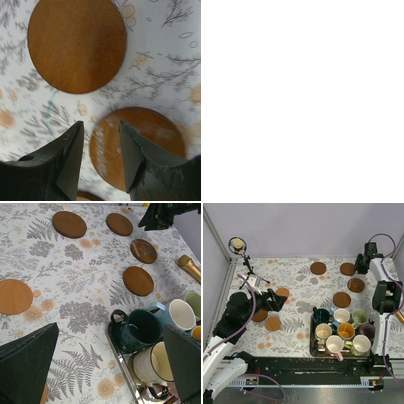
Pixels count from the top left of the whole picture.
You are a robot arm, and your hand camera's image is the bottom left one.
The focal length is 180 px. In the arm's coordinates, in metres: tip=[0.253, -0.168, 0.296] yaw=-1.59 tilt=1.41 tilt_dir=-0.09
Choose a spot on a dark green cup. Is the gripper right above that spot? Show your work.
Dark green cup: at (139, 329)
Spot straight below the gripper: (58, 376)
Gap right in the image ≈ 0.190 m
Gap up in the image ≈ 0.128 m
Image right, in the arm's axes = (cos(yaw), sin(yaw)) = (cos(-1.59), sin(-1.59)) = (-0.019, -1.000)
Image up, in the arm's axes = (-sin(yaw), cos(yaw)) = (1.000, -0.019)
Move = gap right * image right + gap up * image up = 0.190 * (-0.019, -1.000) + 0.128 * (1.000, -0.019) = (0.124, -0.192) m
Goal = tip + move = (0.253, -0.168) + (0.124, -0.192) = (0.377, -0.360) m
Length of the move = sqrt(0.124^2 + (-0.192)^2) = 0.229 m
Lined up (within 0.02 m)? 0.229 >= 0.02, so no
